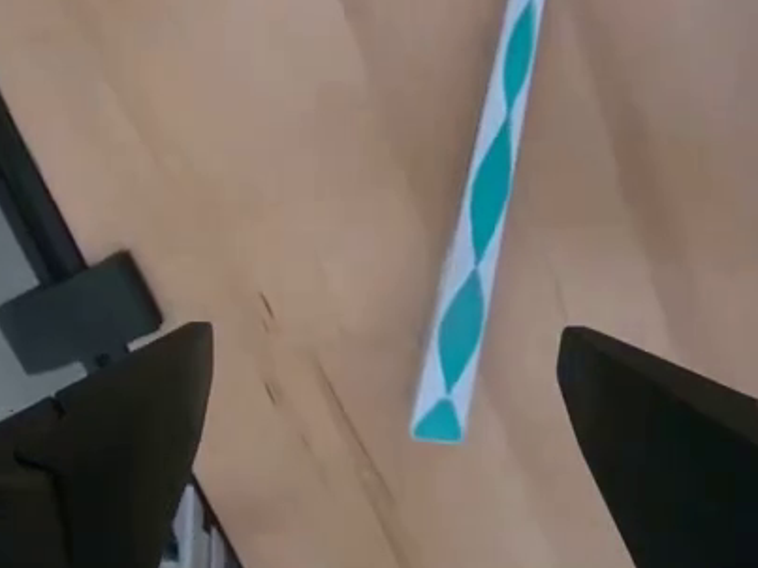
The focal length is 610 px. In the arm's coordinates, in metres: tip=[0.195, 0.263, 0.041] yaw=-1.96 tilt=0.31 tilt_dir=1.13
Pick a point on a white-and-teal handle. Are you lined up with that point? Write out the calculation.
White-and-teal handle: at (467, 275)
Spot straight below the gripper: (439, 259)
Error right in the picture ≈ 0.008 m
Error up in the picture ≈ -0.001 m
Picture right, in the arm's axes = (cos(yaw), sin(yaw)) = (cos(-1.96), sin(-1.96)) = (-0.379, -0.925)
Picture up, in the arm's axes = (-sin(yaw), cos(yaw)) = (0.925, -0.379)
Move = error right * picture right + error up * picture up = 0.008 * (-0.379, -0.925) + (-0.001) * (0.925, -0.379) = (-0.004, -0.007) m
New position = tip + move = (0.195, 0.263) + (-0.004, -0.007) = (0.191, 0.256) m
Length of the move = sqrt((-0.004)^2 + (-0.007)^2) = 0.008 m
Lined up (within 0.02 m)? 0.008 < 0.02, so yes
